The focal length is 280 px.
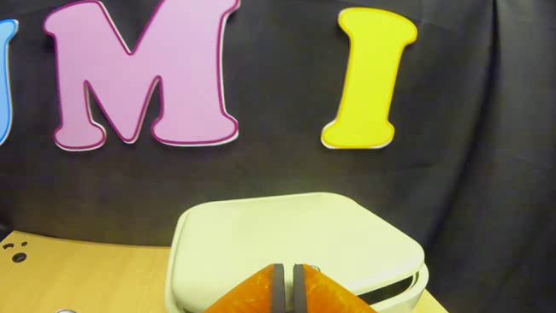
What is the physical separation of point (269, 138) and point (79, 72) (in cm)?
37.2

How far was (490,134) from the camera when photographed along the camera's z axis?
0.529 meters

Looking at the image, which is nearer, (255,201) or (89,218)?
(255,201)

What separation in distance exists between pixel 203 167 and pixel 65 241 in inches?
22.61

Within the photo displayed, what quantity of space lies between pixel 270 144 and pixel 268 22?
0.243m

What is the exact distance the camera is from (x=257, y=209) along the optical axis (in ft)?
0.987

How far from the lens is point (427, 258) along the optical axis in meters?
0.719

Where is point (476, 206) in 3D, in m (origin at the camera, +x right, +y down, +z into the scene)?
(0.524, 0.155, 0.581)

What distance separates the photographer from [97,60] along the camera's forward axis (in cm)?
35.7

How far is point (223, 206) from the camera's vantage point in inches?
12.33

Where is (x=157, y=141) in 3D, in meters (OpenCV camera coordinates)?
(-0.212, -0.029, 0.453)

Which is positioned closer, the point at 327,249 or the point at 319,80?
the point at 327,249

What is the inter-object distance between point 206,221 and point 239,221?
3.5cm

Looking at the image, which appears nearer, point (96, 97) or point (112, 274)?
point (96, 97)

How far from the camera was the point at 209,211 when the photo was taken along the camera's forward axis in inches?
11.72

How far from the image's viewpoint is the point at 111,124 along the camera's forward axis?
417 millimetres

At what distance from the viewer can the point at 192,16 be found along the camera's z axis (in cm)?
36.3
